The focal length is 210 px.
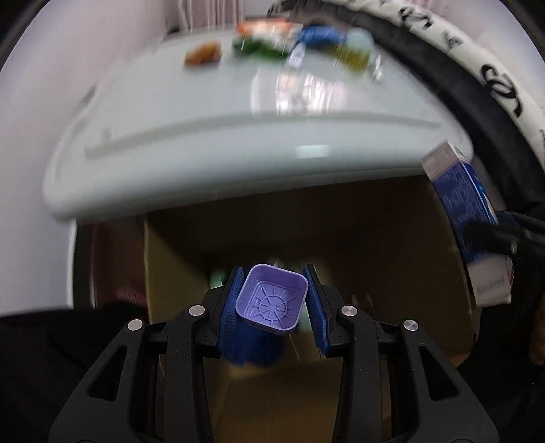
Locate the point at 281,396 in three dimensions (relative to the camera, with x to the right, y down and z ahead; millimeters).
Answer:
(10, 278, 245)

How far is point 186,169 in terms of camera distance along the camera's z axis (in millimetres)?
150

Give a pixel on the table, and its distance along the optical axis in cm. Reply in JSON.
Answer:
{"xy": [238, 143], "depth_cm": 16.6}

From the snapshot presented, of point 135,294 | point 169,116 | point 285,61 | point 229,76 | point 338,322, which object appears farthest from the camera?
point 135,294

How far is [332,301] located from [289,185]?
0.111m

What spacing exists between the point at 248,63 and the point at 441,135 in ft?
1.009

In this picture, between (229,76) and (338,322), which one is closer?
(338,322)

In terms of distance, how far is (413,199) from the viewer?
0.262m

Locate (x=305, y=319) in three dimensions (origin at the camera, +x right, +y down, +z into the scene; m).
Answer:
(0.063, 0.205, 0.398)

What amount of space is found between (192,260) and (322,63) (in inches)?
15.68

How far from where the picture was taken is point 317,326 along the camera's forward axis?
0.251ft

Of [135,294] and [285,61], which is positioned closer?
[285,61]

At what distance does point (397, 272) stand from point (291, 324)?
31.2cm

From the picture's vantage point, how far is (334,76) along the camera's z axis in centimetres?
24.5

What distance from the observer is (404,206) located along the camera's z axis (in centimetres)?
28.3

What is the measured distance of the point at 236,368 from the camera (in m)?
0.360

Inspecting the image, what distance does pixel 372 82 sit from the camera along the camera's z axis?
0.256 meters

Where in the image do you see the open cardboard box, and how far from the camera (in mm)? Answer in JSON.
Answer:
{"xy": [177, 273], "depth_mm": 250}

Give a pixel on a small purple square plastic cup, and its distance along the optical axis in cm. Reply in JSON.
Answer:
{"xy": [273, 302], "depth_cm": 9.4}

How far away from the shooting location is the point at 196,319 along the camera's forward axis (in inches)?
2.75
